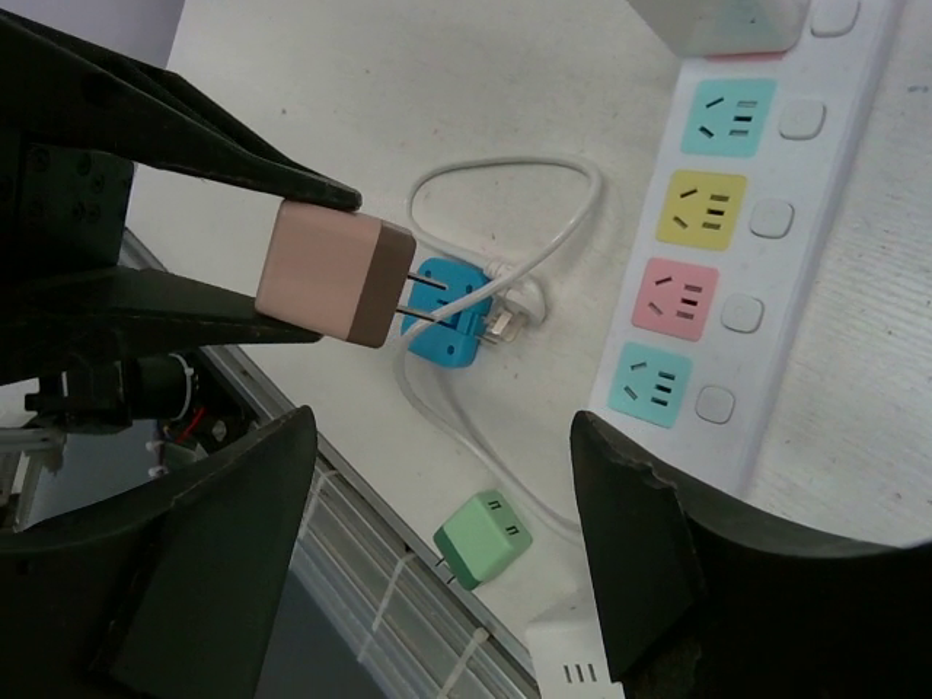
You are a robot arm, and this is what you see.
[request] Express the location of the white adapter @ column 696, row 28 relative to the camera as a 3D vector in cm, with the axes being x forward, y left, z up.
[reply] (23.8, -9.7, 13.9)
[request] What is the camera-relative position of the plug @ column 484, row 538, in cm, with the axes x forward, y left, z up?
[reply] (32.9, -1.0, -10.4)
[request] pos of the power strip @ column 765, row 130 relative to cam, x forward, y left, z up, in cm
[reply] (24.4, -12.9, 9.8)
